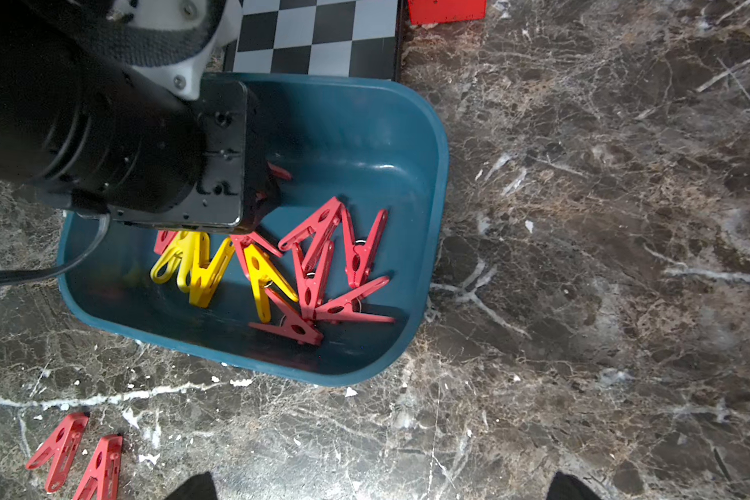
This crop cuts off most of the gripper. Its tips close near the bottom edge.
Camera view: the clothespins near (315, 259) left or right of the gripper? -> left
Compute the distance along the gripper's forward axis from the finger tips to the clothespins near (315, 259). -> roughly 17.1 cm
